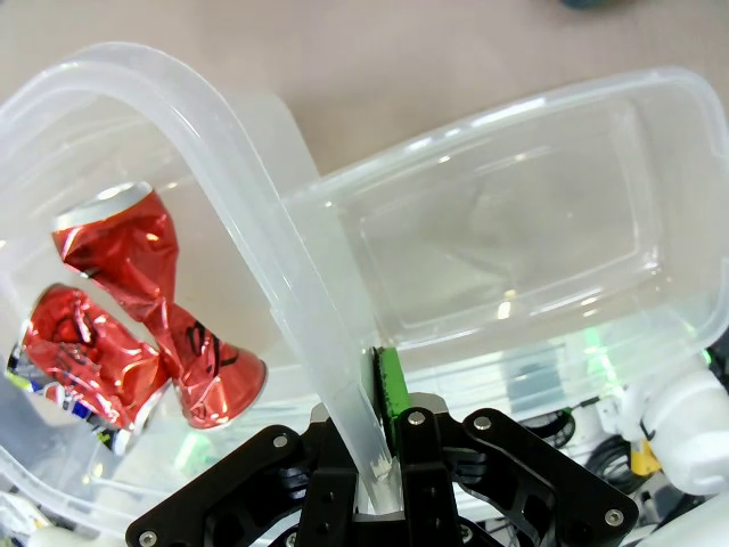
(1) What depth would a depth sensor at the camera report for the spot at pixel (379, 221)?
A. 17.1 centimeters
B. 47.8 centimeters
C. 24.1 centimeters
D. 33.9 centimeters
Solution: D. 33.9 centimeters
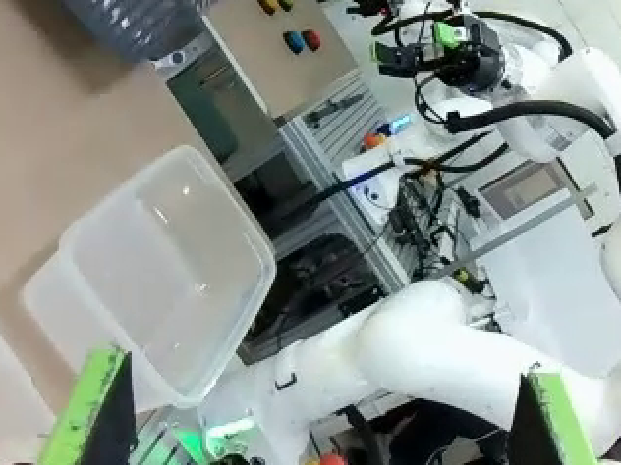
(2) What depth would a depth sensor at the camera report for the spot at pixel (179, 185)?
A. 285.5 centimeters
B. 168.8 centimeters
C. 99.8 centimeters
Solution: C. 99.8 centimeters
